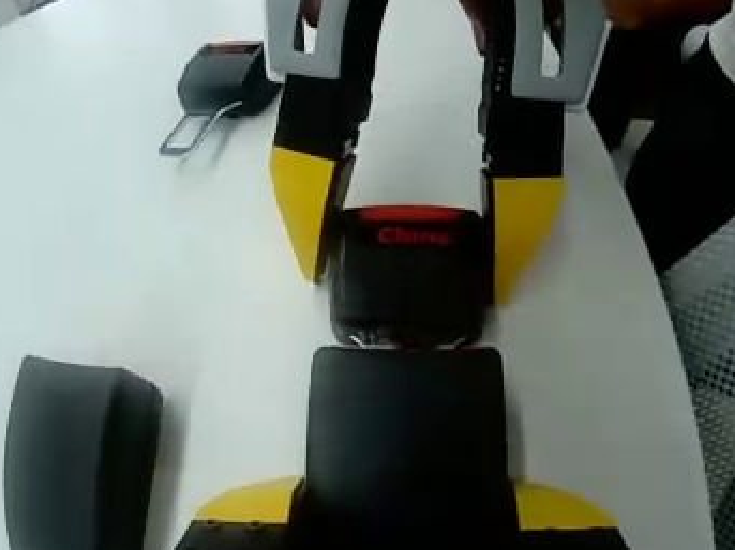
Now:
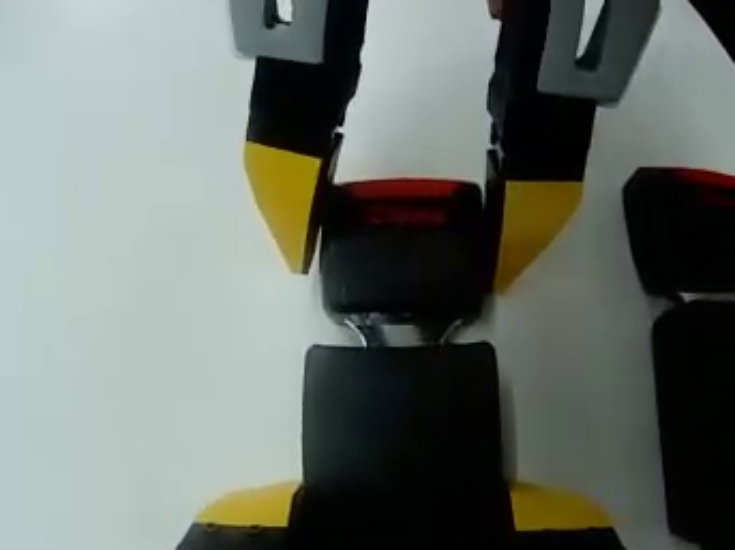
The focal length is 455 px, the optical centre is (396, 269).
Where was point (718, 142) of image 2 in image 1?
hidden
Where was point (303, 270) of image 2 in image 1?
moved
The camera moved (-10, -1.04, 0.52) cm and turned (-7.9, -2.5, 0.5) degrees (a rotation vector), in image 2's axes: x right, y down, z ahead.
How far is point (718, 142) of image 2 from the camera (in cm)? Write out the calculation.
Match in image 1: hidden, so can't triangulate
Depth by eye ≈ 18.1 cm
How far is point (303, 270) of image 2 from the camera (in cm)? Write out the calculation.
Match in image 1: it moved, so can't triangulate
Depth by eye ≈ 13.6 cm
